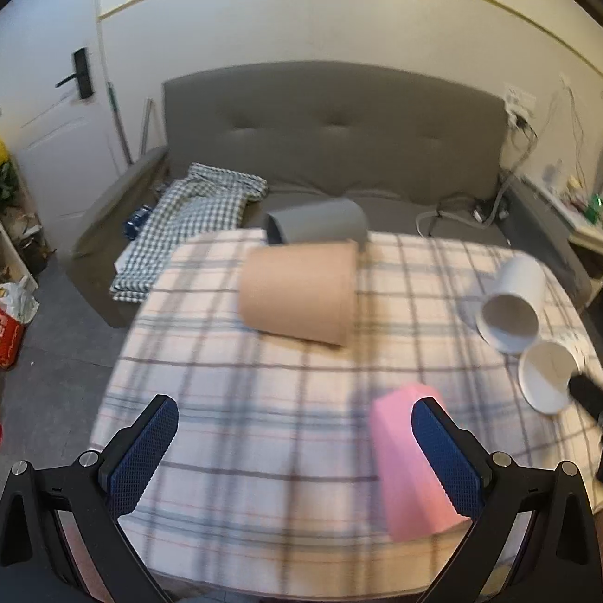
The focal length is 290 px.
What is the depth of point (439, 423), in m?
0.09
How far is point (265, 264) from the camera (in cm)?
21.4
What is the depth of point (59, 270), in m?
1.24
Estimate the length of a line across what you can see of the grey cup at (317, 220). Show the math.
Real span ≈ 10.8 cm
Edge pixels: (266, 220), (367, 221)
Apparent span = √((367 − 266)² + (221 − 220)²) = 101 px
